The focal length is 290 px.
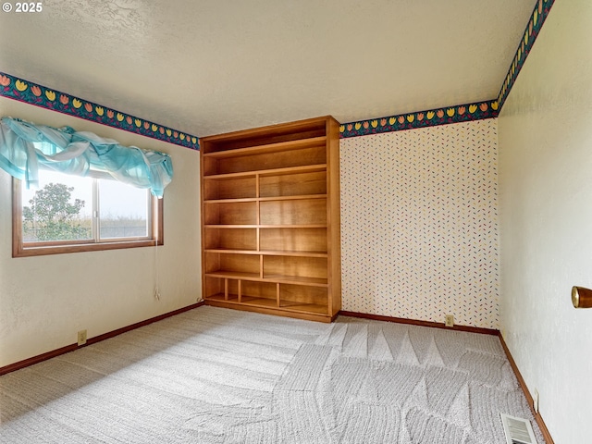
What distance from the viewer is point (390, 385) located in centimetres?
206

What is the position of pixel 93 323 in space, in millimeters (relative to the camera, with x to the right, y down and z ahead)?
(-1994, 999, 2816)

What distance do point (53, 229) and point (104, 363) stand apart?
1.27 metres

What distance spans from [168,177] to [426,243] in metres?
3.13

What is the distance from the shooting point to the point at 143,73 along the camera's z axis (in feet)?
7.46

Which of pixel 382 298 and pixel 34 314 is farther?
pixel 382 298

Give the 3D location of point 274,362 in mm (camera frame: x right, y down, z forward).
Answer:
(-186, 1197, 2439)

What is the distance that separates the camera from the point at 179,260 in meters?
3.82

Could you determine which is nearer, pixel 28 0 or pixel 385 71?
pixel 28 0

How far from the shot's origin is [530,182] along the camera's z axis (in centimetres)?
181

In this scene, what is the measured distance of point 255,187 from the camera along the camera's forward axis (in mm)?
4023

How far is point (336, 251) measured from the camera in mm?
3473

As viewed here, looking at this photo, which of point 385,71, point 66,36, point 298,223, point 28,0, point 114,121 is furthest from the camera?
point 298,223

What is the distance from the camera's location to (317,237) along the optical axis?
3.69m

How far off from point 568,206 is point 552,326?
2.08ft

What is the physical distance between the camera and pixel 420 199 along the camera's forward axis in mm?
3184

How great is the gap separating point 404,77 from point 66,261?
3.41 metres

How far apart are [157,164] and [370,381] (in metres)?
3.11

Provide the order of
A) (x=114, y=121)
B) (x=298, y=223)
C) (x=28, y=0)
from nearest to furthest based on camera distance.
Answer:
1. (x=28, y=0)
2. (x=114, y=121)
3. (x=298, y=223)

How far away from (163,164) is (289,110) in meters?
1.63

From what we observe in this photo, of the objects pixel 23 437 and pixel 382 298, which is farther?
pixel 382 298

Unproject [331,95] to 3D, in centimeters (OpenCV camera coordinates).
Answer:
(34, -122, 275)

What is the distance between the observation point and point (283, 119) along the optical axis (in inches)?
135
